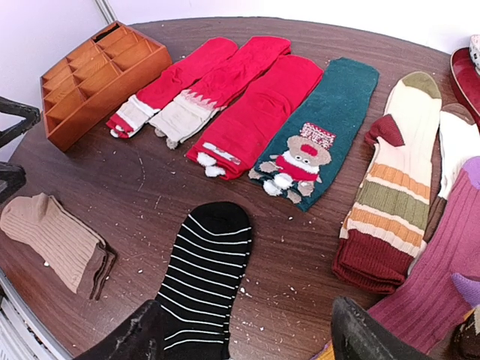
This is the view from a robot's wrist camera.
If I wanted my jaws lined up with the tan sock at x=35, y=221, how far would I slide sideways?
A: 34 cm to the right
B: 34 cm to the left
B: 34 cm to the left
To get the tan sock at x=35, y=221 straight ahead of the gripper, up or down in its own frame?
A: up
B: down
B: down
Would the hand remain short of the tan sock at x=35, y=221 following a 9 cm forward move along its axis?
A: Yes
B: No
A: Yes
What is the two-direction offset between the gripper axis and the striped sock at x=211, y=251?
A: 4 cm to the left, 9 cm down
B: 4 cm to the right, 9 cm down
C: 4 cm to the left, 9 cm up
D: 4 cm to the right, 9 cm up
A: 4 cm to the left, 9 cm down
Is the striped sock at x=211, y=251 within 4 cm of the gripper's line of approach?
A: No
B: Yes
A: No
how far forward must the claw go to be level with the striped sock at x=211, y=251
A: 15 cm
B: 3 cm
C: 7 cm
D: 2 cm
A: 15 cm
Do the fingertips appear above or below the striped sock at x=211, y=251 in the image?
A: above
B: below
B: below
